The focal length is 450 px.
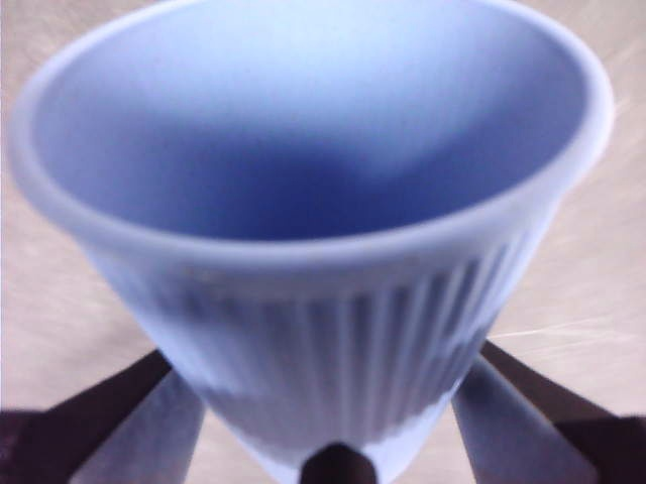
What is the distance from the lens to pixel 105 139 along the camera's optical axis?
93mm

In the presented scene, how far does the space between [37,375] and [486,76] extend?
0.182 meters

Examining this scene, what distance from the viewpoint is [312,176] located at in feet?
0.451

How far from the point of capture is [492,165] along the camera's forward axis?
10.6 centimetres

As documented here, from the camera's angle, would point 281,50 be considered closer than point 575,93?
No

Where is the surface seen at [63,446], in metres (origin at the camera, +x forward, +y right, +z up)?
(0.077, -0.045, -0.035)

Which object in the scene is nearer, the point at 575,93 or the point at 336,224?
the point at 575,93

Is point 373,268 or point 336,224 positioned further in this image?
point 336,224

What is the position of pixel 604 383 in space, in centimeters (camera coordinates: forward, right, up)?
(42.5, 25.4, -13.3)

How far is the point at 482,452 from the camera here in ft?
0.349

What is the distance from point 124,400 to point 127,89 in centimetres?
6.6

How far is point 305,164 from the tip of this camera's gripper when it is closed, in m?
0.049

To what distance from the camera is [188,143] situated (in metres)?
0.112

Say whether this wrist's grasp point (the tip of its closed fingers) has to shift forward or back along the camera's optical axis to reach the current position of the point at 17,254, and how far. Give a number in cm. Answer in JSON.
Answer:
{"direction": "forward", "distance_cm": 2.6}

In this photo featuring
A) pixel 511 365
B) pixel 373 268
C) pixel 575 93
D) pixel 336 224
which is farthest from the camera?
pixel 336 224

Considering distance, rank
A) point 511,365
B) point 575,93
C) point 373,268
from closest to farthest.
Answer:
point 373,268 < point 575,93 < point 511,365

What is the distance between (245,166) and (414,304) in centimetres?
7.7

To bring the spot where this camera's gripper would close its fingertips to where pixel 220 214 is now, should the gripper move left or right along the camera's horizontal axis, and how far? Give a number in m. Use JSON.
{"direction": "left", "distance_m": 0.031}

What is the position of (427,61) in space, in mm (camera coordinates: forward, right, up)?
(110, 23, 44)

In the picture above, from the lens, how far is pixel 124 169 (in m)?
0.097

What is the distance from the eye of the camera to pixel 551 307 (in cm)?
35.2

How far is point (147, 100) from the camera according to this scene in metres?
0.102

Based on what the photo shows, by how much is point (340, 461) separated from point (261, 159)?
0.085m

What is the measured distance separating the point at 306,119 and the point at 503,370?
8.2 centimetres

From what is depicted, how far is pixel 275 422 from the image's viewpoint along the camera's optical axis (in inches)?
3.34

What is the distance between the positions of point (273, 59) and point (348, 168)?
0.122ft

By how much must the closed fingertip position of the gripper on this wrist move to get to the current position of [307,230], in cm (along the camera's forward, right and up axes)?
(1.5, -0.8, 2.9)
